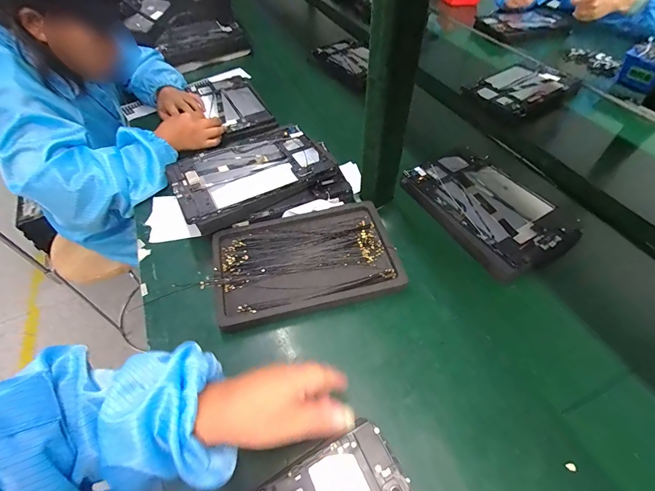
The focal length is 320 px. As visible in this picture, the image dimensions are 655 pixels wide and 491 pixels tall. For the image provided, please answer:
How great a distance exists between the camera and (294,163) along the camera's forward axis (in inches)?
20.88

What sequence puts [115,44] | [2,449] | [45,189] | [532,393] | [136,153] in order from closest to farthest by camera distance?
[2,449]
[532,393]
[45,189]
[136,153]
[115,44]

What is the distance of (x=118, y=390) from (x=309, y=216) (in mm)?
327

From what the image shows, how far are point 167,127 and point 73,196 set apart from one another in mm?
193

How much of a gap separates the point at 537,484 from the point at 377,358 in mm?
184

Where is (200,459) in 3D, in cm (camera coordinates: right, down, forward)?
(-9.5, 16.0, 24.2)

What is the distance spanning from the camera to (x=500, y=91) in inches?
29.17

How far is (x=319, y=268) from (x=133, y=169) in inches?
14.45

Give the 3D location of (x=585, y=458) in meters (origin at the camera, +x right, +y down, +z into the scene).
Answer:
(0.253, 0.210, 0.319)

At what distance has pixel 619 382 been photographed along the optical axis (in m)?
0.37

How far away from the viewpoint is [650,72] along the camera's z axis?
711 millimetres

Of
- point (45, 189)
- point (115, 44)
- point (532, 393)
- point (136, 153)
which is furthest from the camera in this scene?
point (115, 44)

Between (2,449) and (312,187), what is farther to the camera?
(312,187)

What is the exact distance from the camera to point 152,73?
0.71 metres

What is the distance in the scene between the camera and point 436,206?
0.52 m

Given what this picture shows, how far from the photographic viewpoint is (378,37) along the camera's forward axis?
345mm

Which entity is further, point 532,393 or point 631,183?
point 631,183

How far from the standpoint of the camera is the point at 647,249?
487mm

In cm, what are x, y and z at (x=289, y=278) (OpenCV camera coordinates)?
(-5.1, 4.5, 44.0)

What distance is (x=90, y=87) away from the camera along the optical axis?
2.052 feet

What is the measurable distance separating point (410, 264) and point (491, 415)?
199 mm

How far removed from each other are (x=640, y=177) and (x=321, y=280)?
83.4 cm

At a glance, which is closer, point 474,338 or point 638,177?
point 474,338
